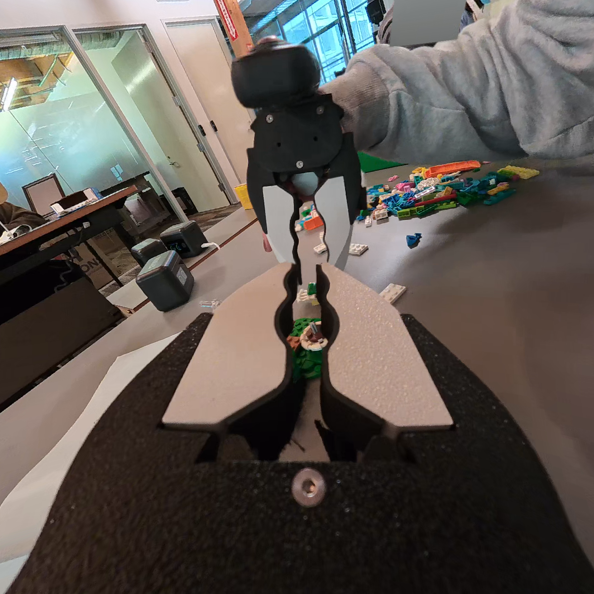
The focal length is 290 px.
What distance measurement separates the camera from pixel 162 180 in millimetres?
3776

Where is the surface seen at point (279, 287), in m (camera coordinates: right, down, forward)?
(-0.006, -0.004, 0.108)

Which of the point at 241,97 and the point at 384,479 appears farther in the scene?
the point at 241,97

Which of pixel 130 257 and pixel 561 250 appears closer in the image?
pixel 561 250

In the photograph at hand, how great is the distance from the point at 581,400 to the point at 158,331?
0.39 meters

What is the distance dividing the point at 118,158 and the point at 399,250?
4.23 metres

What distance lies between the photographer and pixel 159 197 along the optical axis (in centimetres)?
451.4

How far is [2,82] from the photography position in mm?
2792

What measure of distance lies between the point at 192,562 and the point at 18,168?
4096mm

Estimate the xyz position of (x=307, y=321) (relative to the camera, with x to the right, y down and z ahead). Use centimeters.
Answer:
(0.9, 2.1, 25.5)

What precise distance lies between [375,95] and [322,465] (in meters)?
0.29

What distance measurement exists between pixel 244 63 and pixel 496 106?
0.791 ft

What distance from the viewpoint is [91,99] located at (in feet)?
10.65

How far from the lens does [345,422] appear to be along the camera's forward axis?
7.2 cm

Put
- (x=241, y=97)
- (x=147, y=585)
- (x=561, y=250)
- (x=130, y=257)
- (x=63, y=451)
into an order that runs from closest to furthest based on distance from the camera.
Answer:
1. (x=147, y=585)
2. (x=241, y=97)
3. (x=561, y=250)
4. (x=63, y=451)
5. (x=130, y=257)

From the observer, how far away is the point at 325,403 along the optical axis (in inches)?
2.98

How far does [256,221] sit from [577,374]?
1.872ft

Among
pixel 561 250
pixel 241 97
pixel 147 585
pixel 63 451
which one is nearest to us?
pixel 147 585

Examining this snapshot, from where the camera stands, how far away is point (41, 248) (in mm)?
1433

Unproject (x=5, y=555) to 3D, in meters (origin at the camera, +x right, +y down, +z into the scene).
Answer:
(-0.179, 0.158, 0.190)

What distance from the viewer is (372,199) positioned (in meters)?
0.43

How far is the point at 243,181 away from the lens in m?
4.87

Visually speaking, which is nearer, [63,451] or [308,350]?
[308,350]
